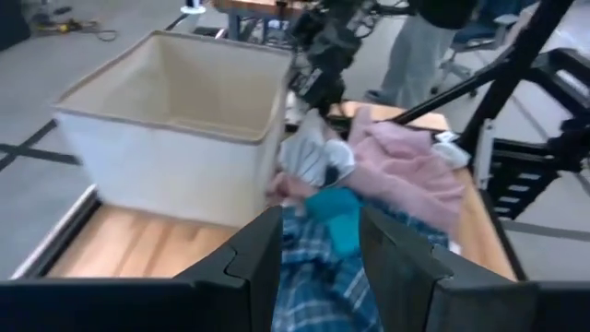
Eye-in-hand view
[INFO] point (183, 263) camera range: 46.8cm.
[INFO] farther of point (519, 66) and point (453, 142): Point (453, 142).
[INFO] point (96, 165) z-depth: 45.3cm.
[INFO] dist point (46, 69) to point (183, 263): 303.8cm.
